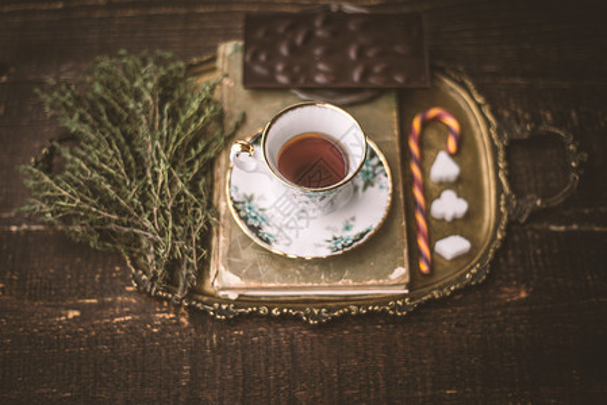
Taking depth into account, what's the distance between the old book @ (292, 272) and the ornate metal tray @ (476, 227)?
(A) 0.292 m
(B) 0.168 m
B
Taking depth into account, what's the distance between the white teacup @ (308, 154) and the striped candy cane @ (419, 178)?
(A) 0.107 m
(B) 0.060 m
A
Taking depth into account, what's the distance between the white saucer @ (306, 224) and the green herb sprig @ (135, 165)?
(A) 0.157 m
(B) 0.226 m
A
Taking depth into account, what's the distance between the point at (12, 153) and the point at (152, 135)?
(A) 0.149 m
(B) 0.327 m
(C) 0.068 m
A
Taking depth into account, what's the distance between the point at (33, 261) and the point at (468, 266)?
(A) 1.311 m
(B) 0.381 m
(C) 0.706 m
B
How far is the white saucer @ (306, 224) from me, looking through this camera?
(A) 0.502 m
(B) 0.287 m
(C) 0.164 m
A
